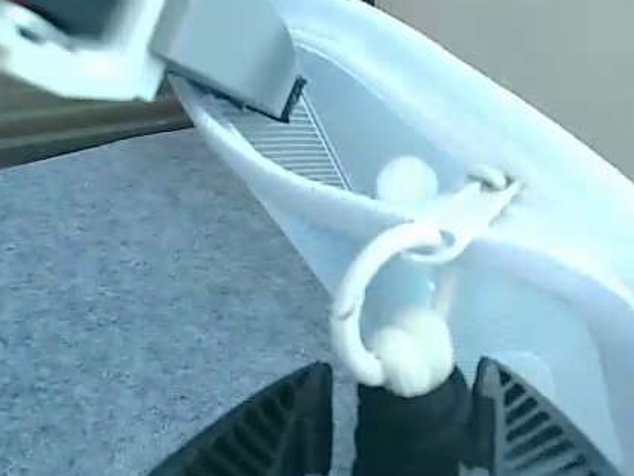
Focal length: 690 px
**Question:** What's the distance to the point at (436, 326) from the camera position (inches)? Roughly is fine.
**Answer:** 5in

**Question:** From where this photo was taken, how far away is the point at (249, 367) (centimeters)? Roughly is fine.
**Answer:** 33cm

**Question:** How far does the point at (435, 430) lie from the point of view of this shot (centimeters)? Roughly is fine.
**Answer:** 12cm

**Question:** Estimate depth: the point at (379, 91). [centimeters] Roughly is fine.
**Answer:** 14cm

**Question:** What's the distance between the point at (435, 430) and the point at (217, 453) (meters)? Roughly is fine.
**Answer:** 0.04m

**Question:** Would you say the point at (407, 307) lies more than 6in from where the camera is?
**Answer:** no

